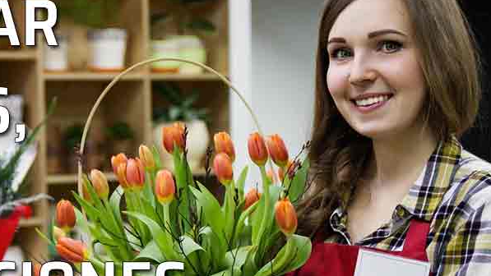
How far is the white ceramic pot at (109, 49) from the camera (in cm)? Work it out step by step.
Endpoints: (108, 28), (108, 70)
Real span ≈ 16.6 cm
Span in pixels = 70 - 28 = 42 px
Focal length ≈ 910 px
Distance = focal length * real span / span in pixels = 910 * 16.6 / 42 = 359.7 cm
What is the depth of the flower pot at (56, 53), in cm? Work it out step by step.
Endpoints: (60, 37), (60, 71)
Real span ≈ 13.2 cm
Span in pixels = 71 - 37 = 34 px
Distance = focal length * real span / span in pixels = 910 * 13.2 / 34 = 353.3 cm
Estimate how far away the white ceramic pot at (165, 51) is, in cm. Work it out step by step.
Endpoints: (166, 37), (166, 71)
Real span ≈ 13.5 cm
Span in pixels = 71 - 37 = 34 px
Distance = focal length * real span / span in pixels = 910 * 13.5 / 34 = 361.3 cm
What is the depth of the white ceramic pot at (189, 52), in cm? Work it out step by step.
Endpoints: (190, 34), (190, 75)
Real span ≈ 16.5 cm
Span in pixels = 75 - 34 = 41 px
Distance = focal length * real span / span in pixels = 910 * 16.5 / 41 = 366.2 cm
